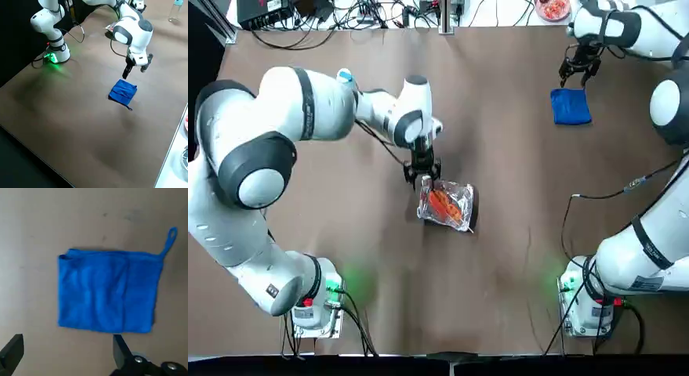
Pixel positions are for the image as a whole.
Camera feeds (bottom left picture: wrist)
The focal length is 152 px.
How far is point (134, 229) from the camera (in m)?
0.235
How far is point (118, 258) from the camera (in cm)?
24.2
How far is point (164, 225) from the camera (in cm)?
23.1
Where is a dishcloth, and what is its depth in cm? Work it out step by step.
Pixel: (108, 292)
Opposite edges: (58, 280), (158, 280)
Size in pixels = 158 - 58 = 100 px
True size ~ 16.9 cm
Depth = focal length * true size / size in pixels = 152 * 16.9 / 100 = 25.7 cm
